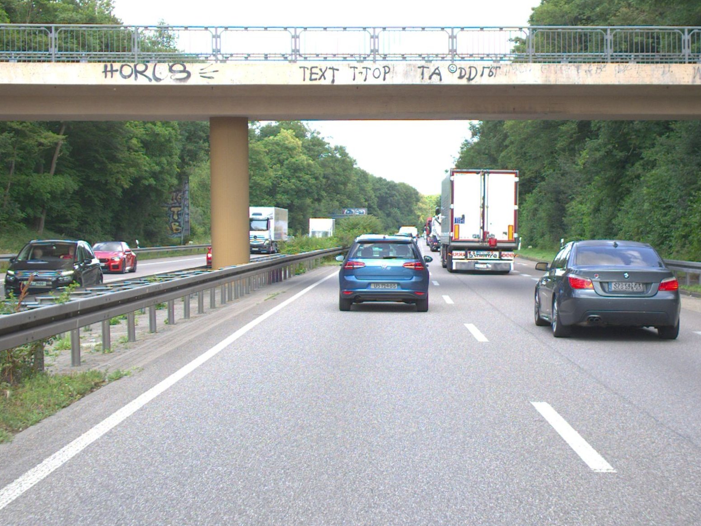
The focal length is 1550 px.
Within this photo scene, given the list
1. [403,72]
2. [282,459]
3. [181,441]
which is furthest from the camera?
[403,72]

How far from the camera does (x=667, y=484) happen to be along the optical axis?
9548mm

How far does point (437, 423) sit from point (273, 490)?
3579mm

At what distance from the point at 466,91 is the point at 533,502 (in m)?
34.4

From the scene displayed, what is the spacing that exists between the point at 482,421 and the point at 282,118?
33.2 m

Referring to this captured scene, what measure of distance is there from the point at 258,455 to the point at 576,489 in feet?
7.83

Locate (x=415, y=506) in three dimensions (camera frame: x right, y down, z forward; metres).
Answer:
(0.36, 1.35, 8.67)

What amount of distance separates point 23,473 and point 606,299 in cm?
1279

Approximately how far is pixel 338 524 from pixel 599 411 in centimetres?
567

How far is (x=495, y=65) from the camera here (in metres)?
41.2

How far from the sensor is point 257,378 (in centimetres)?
1596

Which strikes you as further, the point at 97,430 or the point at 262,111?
the point at 262,111

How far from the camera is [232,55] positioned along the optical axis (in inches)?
1617

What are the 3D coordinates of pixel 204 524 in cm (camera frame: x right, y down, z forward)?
(-76, 134, 806)

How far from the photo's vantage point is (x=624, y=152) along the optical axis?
76.1 meters

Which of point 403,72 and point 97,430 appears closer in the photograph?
point 97,430

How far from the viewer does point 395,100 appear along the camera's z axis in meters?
43.2

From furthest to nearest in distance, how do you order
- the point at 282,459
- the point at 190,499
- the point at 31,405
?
the point at 31,405 > the point at 282,459 > the point at 190,499

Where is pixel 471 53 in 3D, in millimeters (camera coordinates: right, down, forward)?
(3778, -6493, 48476)

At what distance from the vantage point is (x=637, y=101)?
43204 millimetres

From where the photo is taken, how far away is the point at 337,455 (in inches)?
419

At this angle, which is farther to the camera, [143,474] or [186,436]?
[186,436]

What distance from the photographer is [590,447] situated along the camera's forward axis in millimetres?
11273
